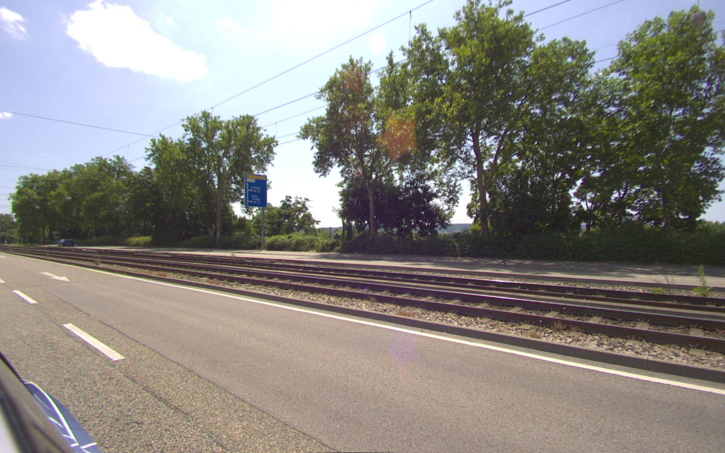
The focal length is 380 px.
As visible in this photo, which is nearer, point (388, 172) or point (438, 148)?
point (438, 148)

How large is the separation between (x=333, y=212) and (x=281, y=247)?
660 cm

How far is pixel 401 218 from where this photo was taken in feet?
105

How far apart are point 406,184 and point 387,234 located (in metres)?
5.95

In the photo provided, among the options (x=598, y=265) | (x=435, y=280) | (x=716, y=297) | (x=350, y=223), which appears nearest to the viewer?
(x=716, y=297)

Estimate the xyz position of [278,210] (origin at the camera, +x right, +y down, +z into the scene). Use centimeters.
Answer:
(-1017, -184, 4904)

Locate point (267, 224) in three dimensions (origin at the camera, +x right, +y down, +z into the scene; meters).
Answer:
(-12.15, -0.05, 51.09)

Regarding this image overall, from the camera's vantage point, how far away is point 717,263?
17.5 meters

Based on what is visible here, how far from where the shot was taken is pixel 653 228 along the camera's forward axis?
2310 cm

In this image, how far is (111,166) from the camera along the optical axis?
251 feet

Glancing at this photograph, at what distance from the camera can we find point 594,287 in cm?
1006

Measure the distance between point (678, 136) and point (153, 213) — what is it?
57.4 m

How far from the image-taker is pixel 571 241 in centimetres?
2190

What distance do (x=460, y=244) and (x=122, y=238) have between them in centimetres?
6663

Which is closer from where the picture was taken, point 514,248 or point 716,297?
point 716,297

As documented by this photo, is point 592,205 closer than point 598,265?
No

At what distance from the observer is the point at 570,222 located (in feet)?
79.1

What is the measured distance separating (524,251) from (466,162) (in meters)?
10.8

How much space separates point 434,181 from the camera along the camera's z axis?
29.7 m

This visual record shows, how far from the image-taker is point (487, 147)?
3091cm

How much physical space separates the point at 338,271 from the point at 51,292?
358 inches

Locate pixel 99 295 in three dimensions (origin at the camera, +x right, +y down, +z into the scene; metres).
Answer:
(-6.54, 1.73, 9.57)

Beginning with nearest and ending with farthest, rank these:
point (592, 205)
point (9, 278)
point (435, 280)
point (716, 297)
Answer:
1. point (716, 297)
2. point (435, 280)
3. point (9, 278)
4. point (592, 205)
